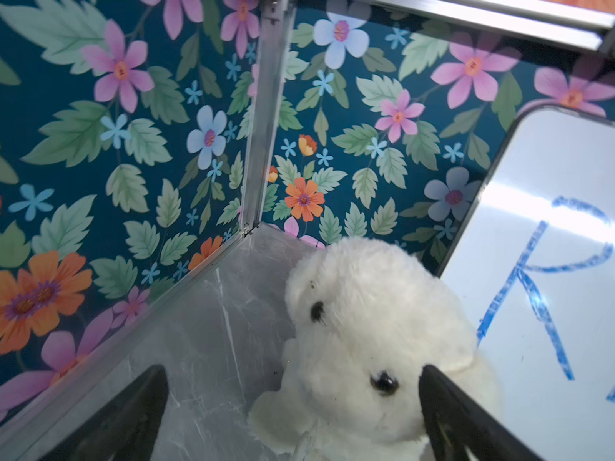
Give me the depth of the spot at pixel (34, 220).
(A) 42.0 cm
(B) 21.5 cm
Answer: B
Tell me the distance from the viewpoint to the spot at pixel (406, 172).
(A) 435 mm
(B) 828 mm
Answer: A
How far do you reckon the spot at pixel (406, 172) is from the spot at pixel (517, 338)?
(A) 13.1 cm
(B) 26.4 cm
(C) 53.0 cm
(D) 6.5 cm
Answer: B
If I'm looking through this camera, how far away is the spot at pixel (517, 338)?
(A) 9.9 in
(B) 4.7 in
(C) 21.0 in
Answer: A
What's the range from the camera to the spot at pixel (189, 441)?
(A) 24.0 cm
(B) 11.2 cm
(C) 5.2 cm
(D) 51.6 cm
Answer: A
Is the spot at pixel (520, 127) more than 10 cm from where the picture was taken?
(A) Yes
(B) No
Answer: A
